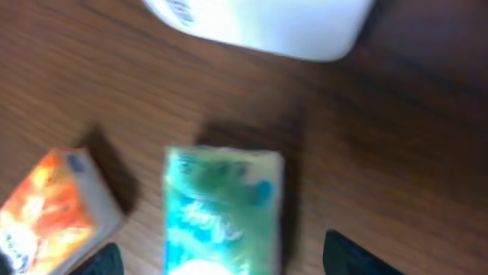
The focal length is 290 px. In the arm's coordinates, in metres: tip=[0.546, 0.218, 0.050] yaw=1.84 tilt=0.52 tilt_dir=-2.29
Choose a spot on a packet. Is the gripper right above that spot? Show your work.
Packet: at (221, 180)
Spot straight below the gripper: (229, 244)
Gap right in the image ≈ -0.003 m
Gap up in the image ≈ 0.026 m
Image right, in the arm's axes = (cos(yaw), sin(yaw)) = (cos(1.84), sin(1.84)) = (-0.266, 0.964)
Image up, in the arm's axes = (-sin(yaw), cos(yaw)) = (-0.964, -0.266)
Move = gap right × image right + gap up × image up = -0.003 × (-0.266, 0.964) + 0.026 × (-0.964, -0.266) = (-0.024, -0.010) m
Goal = tip + move = (0.546, 0.218) + (-0.024, -0.010) = (0.522, 0.208) m
Length of the move = √((-0.024)² + (-0.010)²) = 0.026 m
Lined up (within 0.02 m)? 0.026 ≥ 0.02, so no
